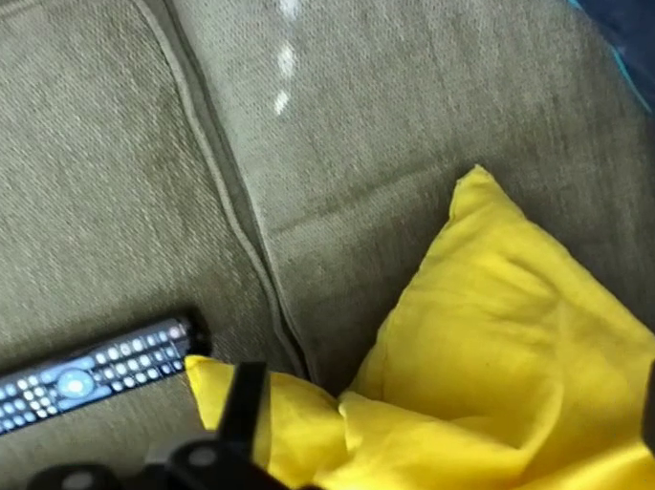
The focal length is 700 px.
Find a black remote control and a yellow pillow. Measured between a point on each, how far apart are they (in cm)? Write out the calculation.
Black remote control: pixel (136, 358), depth ≈ 53.9 cm
Yellow pillow: pixel (475, 439), depth ≈ 39.9 cm
Gap across the image ≈ 23.4 cm
Depth gap = 53.9 - 39.9 = 14.0 cm
Total distance = √(gap across the image² + depth gap²) = √(23.4² + 14.0²) = 27.3 cm
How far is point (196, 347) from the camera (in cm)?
54.8
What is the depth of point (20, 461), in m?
0.587
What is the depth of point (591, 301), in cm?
46.1
